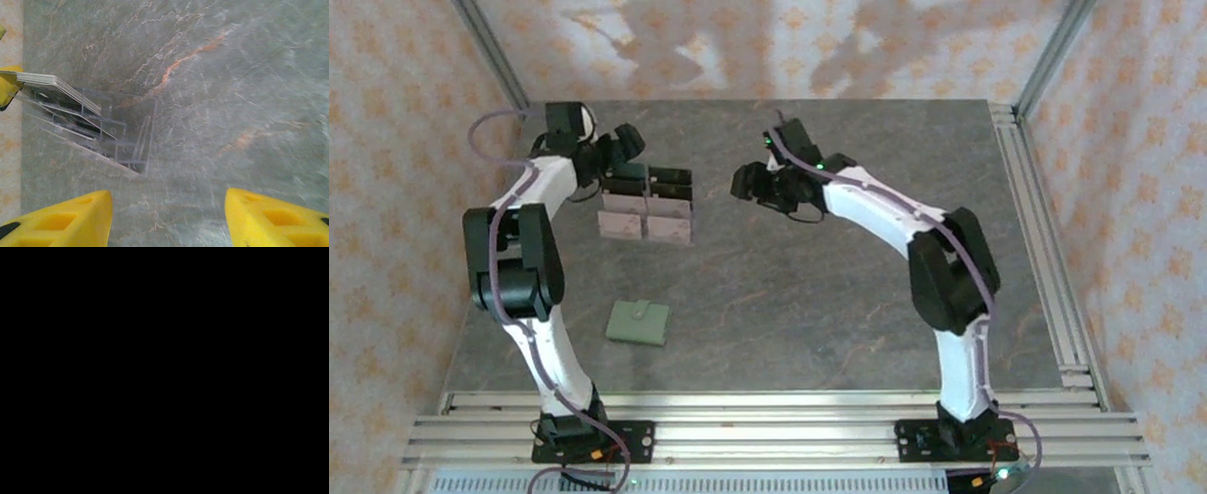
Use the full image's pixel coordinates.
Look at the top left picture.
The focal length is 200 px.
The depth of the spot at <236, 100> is 19.0 cm.
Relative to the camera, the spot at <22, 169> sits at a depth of 50.2 cm.
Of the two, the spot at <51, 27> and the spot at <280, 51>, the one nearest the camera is the spot at <280, 51>.
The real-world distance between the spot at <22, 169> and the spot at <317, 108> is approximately 60.7 cm.
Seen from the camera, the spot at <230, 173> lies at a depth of 19.4 cm.
